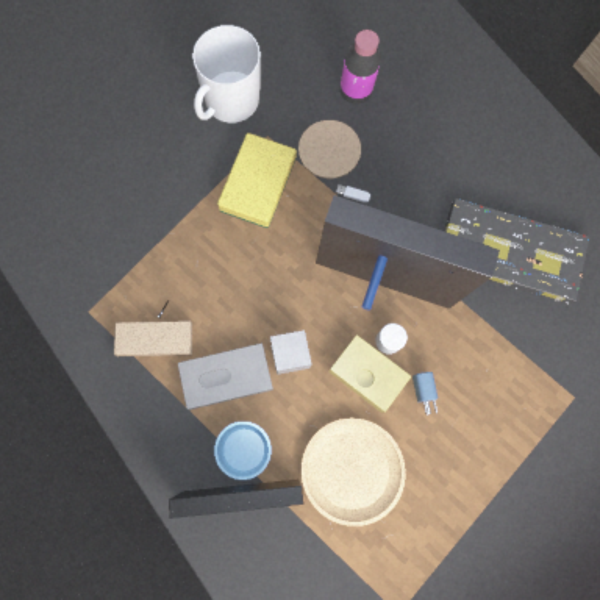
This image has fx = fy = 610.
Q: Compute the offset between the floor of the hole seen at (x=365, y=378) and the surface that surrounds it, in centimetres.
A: 0.8
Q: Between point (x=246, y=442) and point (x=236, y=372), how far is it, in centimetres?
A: 9.2
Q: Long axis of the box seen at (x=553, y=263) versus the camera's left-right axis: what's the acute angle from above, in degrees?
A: 17
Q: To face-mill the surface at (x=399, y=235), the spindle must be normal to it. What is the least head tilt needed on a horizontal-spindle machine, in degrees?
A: 89
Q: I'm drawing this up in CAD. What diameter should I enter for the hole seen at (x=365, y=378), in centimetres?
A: 2.3
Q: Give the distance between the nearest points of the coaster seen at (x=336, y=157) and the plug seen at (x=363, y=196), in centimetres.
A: 1.3
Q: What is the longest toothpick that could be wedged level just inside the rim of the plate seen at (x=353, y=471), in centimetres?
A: 12.1
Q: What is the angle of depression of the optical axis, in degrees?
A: 77
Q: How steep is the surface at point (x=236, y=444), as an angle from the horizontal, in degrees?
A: 1
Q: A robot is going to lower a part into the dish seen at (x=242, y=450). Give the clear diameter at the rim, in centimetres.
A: 6.4
